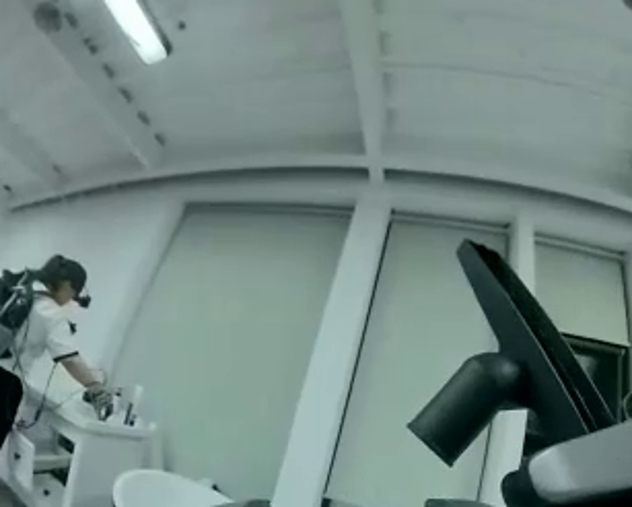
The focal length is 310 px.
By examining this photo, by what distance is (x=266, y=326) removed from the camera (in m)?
1.893

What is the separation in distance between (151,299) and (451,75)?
2449 mm

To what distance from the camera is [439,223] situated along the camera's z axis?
2.052m

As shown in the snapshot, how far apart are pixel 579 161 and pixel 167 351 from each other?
9.660ft

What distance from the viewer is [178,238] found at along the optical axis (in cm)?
257.6

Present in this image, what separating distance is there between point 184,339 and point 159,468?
853 millimetres

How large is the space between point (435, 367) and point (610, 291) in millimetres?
1317

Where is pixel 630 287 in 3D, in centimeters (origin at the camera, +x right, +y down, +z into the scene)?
(198.5, 6.5, 144.4)

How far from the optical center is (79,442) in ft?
3.587

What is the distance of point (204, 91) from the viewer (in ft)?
6.979

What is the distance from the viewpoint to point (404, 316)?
5.687ft

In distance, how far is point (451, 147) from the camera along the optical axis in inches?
76.48

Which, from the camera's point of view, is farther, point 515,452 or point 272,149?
point 272,149

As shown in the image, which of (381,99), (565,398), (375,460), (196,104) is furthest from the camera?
(196,104)

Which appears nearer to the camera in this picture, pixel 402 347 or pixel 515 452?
pixel 515 452

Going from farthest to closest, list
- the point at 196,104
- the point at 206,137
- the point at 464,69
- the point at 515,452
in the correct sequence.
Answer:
the point at 206,137
the point at 196,104
the point at 464,69
the point at 515,452

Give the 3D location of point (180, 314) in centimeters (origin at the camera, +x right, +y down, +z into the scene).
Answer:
(-96.8, 39.1, 211.5)

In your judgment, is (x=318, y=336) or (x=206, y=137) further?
(x=206, y=137)

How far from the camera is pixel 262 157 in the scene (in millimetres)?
2296

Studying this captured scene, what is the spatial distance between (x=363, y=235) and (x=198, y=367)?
1329mm

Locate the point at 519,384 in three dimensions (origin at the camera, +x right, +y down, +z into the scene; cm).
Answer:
(12.0, 7.0, 14.7)

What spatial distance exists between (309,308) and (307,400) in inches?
24.26

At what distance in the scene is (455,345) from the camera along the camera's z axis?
5.114 ft
